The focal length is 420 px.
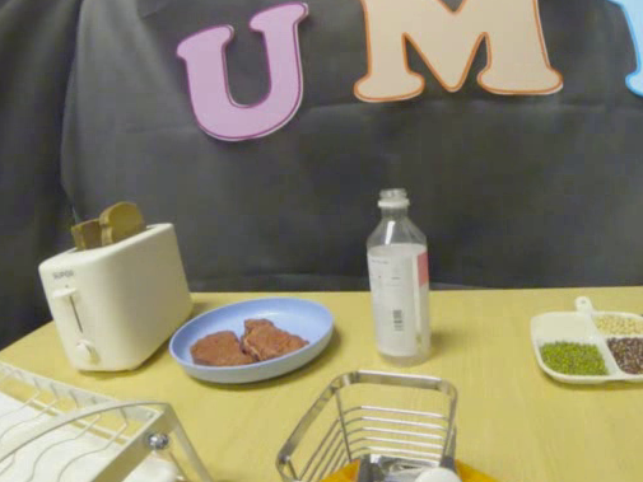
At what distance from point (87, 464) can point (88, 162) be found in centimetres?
86.2

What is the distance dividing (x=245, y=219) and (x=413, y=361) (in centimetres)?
50.0

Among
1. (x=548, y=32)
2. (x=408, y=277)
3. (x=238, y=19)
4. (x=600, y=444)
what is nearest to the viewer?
(x=600, y=444)

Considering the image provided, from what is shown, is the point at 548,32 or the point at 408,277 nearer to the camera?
the point at 408,277

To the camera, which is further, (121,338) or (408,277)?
(121,338)

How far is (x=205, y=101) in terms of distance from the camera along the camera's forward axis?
77.5cm

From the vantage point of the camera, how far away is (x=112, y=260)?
0.464 meters

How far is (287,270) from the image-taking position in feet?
2.637

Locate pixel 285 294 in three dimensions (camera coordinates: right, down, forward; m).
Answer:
(-0.066, 0.109, 0.754)

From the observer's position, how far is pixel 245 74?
73.7 centimetres

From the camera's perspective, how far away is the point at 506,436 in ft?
0.876

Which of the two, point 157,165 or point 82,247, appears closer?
point 82,247

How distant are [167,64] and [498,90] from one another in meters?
0.665

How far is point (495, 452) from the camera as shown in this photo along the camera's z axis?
252 millimetres

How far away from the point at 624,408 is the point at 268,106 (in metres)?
0.747

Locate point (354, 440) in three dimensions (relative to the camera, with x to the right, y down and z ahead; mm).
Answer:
(21, 181, 297)

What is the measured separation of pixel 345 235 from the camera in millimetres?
745

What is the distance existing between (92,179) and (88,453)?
828 mm

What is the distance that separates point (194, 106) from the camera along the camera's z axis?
0.786 meters

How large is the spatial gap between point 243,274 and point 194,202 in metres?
0.198

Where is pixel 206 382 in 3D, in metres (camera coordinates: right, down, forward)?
(-0.137, 0.177, 0.440)

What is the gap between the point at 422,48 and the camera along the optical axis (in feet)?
2.046

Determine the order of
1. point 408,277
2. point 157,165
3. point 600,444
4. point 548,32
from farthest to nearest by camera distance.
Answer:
point 157,165 → point 548,32 → point 408,277 → point 600,444
